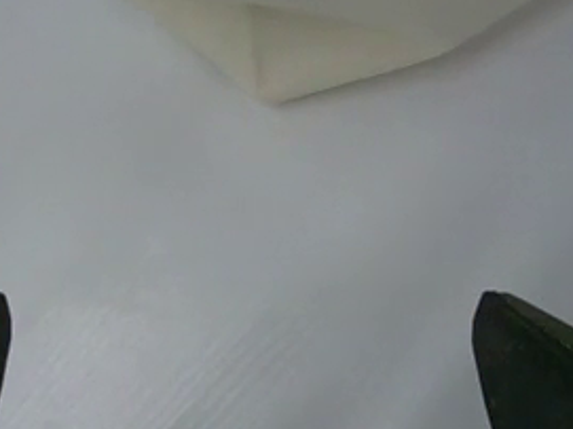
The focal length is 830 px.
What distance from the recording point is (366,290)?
381 millimetres

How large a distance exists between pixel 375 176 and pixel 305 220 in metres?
0.039

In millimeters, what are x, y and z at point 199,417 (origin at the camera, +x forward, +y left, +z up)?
(379, 40, -93)

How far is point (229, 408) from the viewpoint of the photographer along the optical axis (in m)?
0.377

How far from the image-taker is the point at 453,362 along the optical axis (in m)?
0.367

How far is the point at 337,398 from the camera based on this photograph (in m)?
0.371

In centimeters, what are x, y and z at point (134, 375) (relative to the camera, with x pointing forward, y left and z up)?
(38.9, 7.2, -7.6)

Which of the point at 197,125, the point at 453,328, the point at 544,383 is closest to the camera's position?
the point at 544,383

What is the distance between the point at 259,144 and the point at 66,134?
4.06 inches

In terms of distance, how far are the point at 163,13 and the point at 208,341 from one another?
16.3 cm

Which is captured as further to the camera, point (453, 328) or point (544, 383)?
point (453, 328)

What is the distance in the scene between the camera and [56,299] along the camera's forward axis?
405 mm

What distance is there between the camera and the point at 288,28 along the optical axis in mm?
366

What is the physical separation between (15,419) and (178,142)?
0.513 ft

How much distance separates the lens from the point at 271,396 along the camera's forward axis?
1.233 ft

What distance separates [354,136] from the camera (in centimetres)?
40.0

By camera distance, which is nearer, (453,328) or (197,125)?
(453,328)

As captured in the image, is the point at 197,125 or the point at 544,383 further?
the point at 197,125

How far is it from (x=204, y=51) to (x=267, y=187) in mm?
75

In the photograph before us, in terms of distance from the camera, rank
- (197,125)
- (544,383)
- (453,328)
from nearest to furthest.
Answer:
(544,383) → (453,328) → (197,125)

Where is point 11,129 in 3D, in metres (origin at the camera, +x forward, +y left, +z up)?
(0.433, 0.146, 0.045)

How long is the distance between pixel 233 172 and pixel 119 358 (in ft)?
0.344

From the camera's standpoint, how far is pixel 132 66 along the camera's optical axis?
0.430 metres
